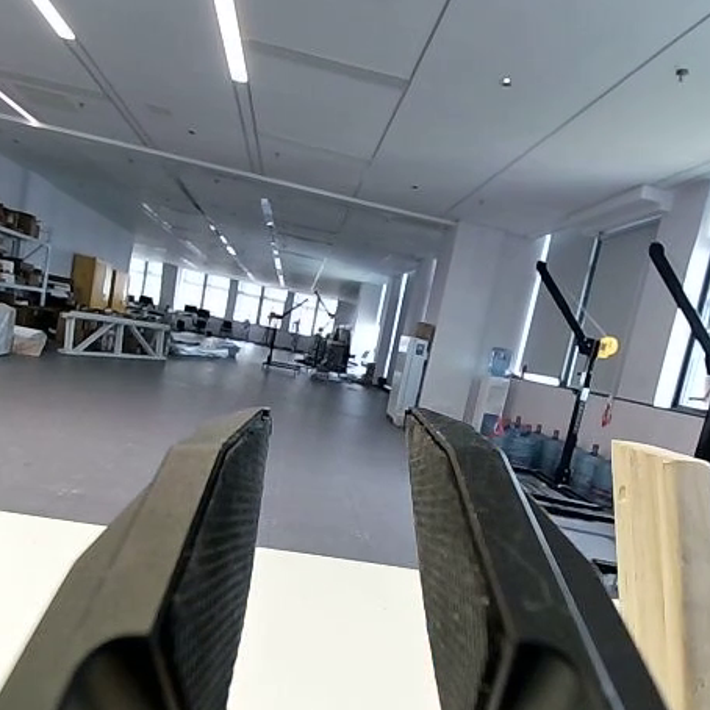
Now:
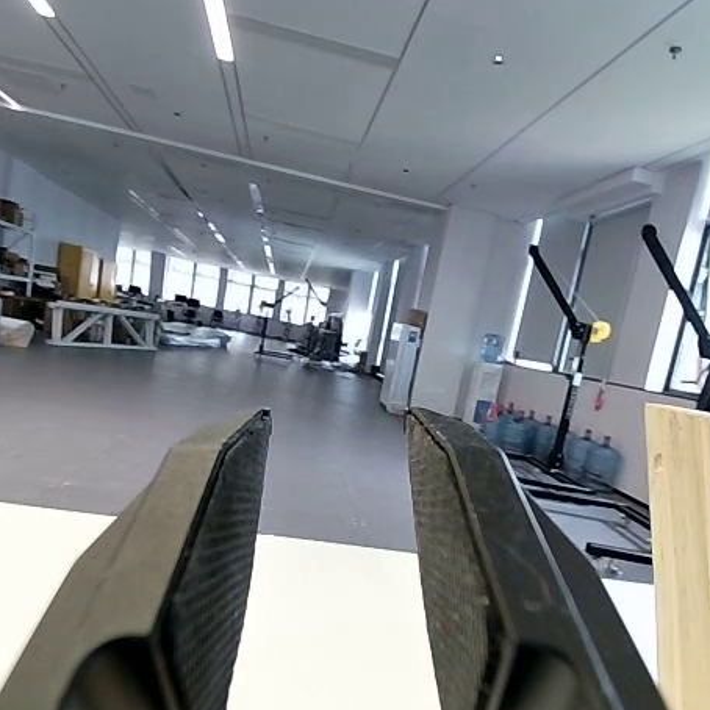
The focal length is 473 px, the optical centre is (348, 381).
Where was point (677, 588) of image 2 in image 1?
[638, 610]
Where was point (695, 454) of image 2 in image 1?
[651, 489]
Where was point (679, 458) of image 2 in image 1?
[639, 492]
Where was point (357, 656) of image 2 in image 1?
[353, 669]
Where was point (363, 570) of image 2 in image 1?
[362, 585]
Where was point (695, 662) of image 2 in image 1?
hidden
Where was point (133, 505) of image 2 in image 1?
on the gripper
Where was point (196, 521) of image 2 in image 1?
on the gripper
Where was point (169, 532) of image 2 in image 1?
on the gripper
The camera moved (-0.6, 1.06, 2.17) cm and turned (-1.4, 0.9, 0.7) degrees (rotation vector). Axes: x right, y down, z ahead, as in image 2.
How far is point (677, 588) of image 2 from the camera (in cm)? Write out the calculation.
Same point in image 1: (638, 610)
Lens distortion: small
With the camera's turn undone = (638, 610) rotated by (1.4, -0.9, -0.7) degrees = (627, 590)
Shift in x = 627 - 677 = -50 px
Pixels from centre = 627 - 348 = 279 px
Depth = (focal length * move right - pixels from centre * move ahead) / shift = (473 * (-0.6) - 279 * 2.17) / (-50) = (-283.8 - 605.43) / (-50) = -889.23 / (-50) = 17.8 cm
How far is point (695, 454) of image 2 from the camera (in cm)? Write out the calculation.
Same point in image 1: (651, 489)
Lens distortion: small
With the camera's turn undone = (651, 489) rotated by (1.4, -0.9, -0.7) degrees = (640, 472)
Shift in x = 640 - 695 = -55 px
Pixels from centre = 640 - 348 = 292 px
Depth = (focal length * move right - pixels from centre * move ahead) / shift = (473 * (-0.6) - 292 * 2.17) / (-55) = (-283.8 - 633.64) / (-55) = -917.44 / (-55) = 16.7 cm
